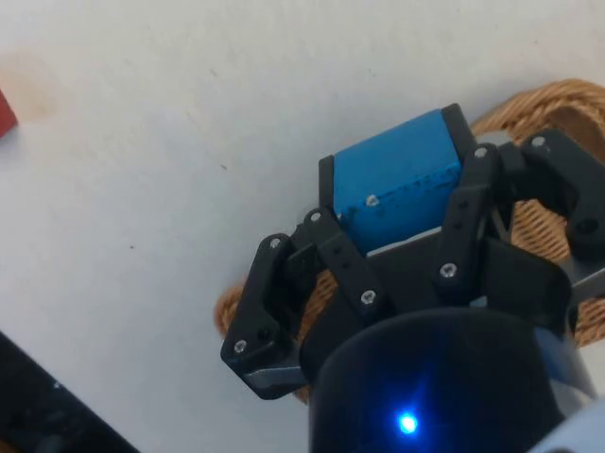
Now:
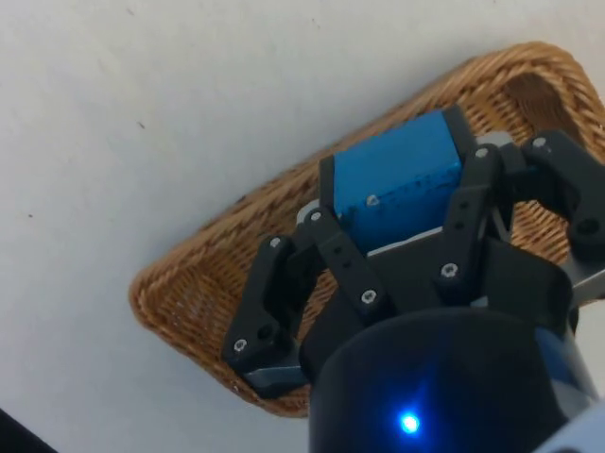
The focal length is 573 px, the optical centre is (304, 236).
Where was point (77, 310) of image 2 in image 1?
[168, 328]
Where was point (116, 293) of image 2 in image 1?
[201, 312]
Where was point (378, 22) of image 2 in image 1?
[429, 66]
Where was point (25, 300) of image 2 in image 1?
[124, 319]
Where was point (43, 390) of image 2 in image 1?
[138, 401]
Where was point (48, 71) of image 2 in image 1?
[147, 122]
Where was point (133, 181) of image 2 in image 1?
[216, 213]
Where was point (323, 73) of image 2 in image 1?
[381, 113]
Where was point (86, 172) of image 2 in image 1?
[177, 206]
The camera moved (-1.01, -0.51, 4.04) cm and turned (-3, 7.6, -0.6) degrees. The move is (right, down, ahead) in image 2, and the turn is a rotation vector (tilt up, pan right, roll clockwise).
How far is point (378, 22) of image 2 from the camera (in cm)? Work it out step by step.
In image 1: (429, 66)
Lens distortion: small
With the camera's turn undone = (429, 66) rotated by (3, -7.6, 0.6) degrees = (354, 38)
Shift in x = 354 - 378 = -24 px
Pixels from centre = 354 - 304 = 50 px
Depth = (focal length * move right - pixels from centre * move ahead) / shift = (573 * (-1.01) - 50 * 4.04) / (-24) = (-578.73 - 202) / (-24) = -780.73 / (-24) = 32.5 cm
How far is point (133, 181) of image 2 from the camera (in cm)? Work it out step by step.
In image 1: (216, 213)
Lens distortion: small
With the camera's turn undone = (216, 213) rotated by (3, -7.6, 0.6) degrees = (136, 180)
Shift in x = 136 - 133 = 3 px, too small to triangulate
Estimated depth ~ 39.1 cm
